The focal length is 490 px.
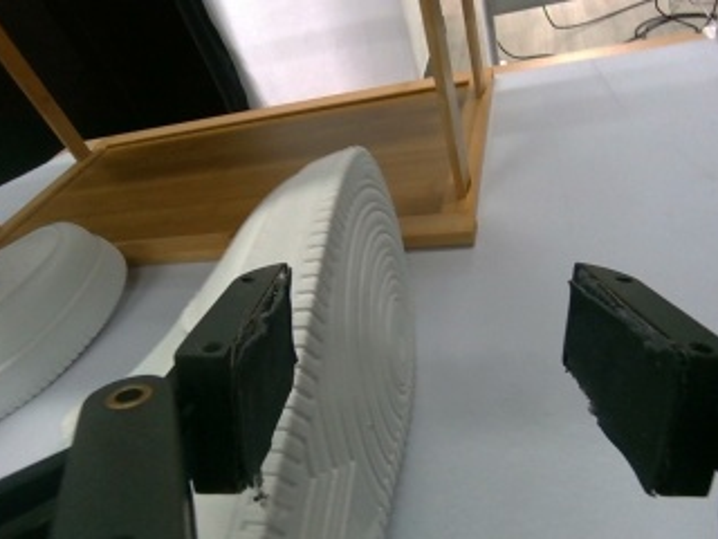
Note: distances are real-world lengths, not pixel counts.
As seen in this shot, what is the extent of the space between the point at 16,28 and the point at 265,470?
174.2 cm

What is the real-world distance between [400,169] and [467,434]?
21.1cm

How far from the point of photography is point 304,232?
0.155 metres

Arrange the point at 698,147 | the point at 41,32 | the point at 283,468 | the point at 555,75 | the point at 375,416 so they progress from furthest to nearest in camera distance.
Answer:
the point at 41,32 → the point at 555,75 → the point at 698,147 → the point at 375,416 → the point at 283,468

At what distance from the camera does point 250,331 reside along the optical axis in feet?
0.248

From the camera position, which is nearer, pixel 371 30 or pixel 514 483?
pixel 514 483

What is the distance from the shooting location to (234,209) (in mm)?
388

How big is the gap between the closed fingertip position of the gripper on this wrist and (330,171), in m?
0.081

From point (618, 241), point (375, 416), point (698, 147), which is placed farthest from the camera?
point (698, 147)

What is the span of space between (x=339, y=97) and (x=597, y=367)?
44.3 cm

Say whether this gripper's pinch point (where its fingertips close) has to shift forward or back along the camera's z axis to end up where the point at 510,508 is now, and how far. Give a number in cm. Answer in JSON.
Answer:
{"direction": "forward", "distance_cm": 6.5}

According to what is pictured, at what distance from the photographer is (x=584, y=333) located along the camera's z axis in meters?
0.091

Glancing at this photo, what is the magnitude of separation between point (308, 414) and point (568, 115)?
319 mm

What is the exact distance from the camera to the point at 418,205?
12.53 inches

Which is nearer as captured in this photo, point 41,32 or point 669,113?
point 669,113

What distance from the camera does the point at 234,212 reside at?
386 mm

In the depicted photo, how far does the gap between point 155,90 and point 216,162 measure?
1358mm

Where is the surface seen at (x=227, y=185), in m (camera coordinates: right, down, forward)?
(-0.111, -0.072, 0.421)

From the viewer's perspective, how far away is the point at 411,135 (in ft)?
1.275

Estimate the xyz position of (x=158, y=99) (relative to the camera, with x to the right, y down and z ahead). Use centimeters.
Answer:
(-65.8, -55.8, 163.7)

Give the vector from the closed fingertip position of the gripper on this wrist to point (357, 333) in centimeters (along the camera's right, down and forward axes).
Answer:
(-1.6, 1.5, 5.1)

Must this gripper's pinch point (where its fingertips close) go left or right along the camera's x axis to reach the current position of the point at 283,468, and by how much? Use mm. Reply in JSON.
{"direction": "left", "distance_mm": 32}

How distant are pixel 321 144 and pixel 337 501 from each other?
1.112ft

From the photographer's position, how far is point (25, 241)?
0.324m

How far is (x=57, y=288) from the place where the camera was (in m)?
0.305

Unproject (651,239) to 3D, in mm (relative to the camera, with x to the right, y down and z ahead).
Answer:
(154, -16, 246)

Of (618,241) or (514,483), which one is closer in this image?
(514,483)
